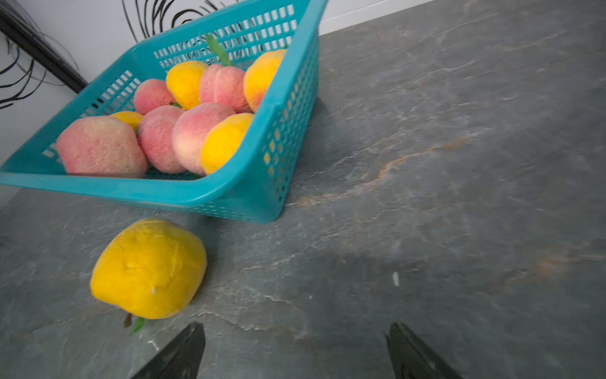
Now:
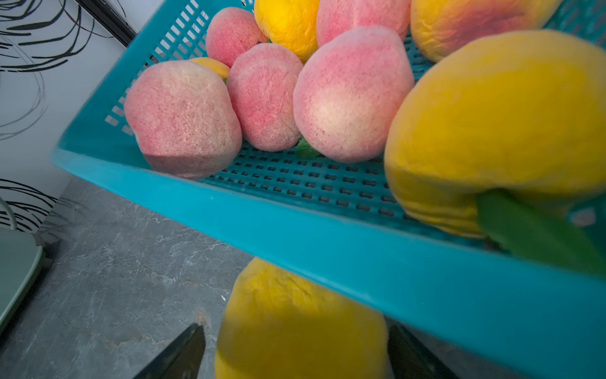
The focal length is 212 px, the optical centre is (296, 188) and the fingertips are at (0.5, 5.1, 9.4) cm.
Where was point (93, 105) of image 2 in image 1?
[34, 142]
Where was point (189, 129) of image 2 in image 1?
[100, 157]
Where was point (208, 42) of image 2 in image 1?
[135, 101]
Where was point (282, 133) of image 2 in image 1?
[175, 160]
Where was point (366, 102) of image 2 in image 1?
[199, 141]
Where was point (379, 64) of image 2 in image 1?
[206, 123]
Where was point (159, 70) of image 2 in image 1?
[83, 122]
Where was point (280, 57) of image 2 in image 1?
[173, 114]
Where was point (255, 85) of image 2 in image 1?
[152, 131]
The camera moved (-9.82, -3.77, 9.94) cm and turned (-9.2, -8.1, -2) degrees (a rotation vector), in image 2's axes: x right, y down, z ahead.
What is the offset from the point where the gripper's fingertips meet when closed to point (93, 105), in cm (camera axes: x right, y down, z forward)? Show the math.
In image 1: (34, 142)
Lens distortion: small
With the camera's turn undone = (34, 142) rotated by (9.2, 8.1, 2) degrees = (91, 106)
Parallax in x = 91 − 93 = -2 px, too small to triangulate
Estimated depth ≈ 18.9 cm
Right of the camera ≈ -18.1 cm
Down from the camera ≈ -6.9 cm
From the fingertips = (right, down, depth) − fingertips = (-18.1, -6.9, 18.9) − (0.5, 5.1, 9.4) = (-18.6, -12.0, 9.5) cm
Would closing now pinch that exact spot? no
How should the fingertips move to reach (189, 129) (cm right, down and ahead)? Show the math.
In image 1: (100, 157)
Lens distortion: small
With the camera's turn undone = (100, 157) rotated by (9.2, 8.1, 2) degrees = (145, 121)
Parallax in x = 145 − 189 = -44 px
Pixels from centre = 145 − 296 = -151 px
Depth = (focal length × move right − pixels from centre × move ahead) ÷ parallax = (212 × (-9.82) − (-151) × 9.94) ÷ (-44) = (-2081.84 − (-1500.94)) ÷ (-44) = -580.9 ÷ (-44) = 13.2 cm
Right of the camera ≈ -6.7 cm
Down from the camera ≈ -3.4 cm
From the fingertips = (right, down, depth) − fingertips = (-6.7, -3.4, 13.2) − (0.5, 5.1, 9.4) = (-7.2, -8.5, 3.8) cm
Would closing now pinch that exact spot? no
